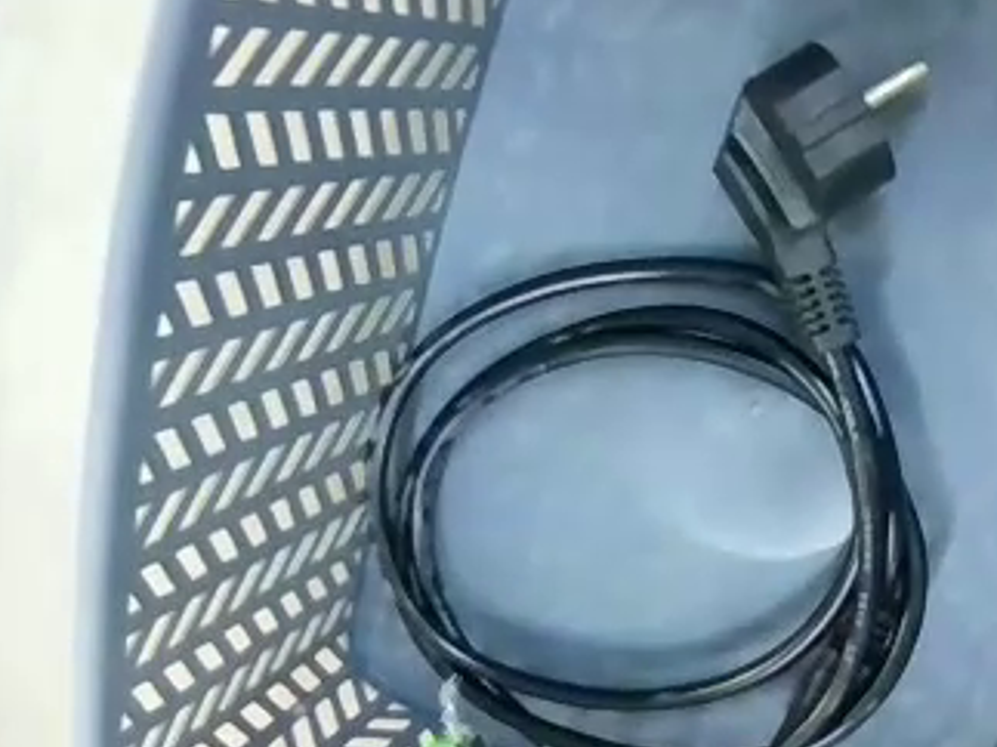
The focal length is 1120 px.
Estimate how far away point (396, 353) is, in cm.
31.3
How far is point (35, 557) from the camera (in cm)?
172.7
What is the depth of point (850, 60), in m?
0.260
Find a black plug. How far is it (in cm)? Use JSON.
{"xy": [804, 155], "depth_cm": 23.6}
